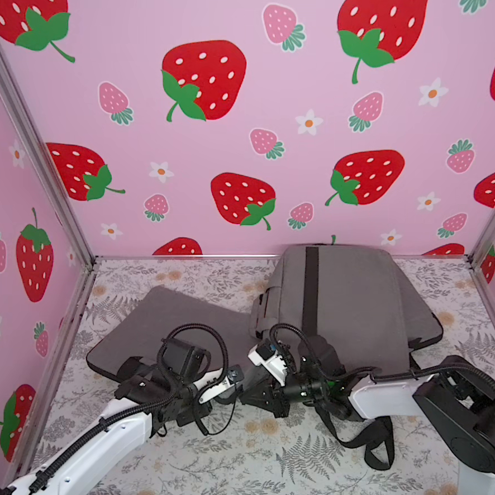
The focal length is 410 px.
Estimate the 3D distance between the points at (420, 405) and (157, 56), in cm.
85.7
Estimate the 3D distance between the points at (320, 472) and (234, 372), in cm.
30.2
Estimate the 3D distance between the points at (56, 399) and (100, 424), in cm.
51.7
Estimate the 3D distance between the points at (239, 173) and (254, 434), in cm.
65.0
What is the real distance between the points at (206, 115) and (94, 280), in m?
0.580
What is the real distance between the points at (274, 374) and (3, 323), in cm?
58.5
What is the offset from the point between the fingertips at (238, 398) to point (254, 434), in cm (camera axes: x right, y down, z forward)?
3.2, 9.1, 4.0
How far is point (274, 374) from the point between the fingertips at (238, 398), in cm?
10.8
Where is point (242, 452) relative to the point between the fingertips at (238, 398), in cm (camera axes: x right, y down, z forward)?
0.7, 12.0, 1.9
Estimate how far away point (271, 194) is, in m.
1.113
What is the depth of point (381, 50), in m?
0.836
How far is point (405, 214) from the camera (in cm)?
116.5
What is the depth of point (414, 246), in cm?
125.2
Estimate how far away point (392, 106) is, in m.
0.927
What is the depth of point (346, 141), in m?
0.989
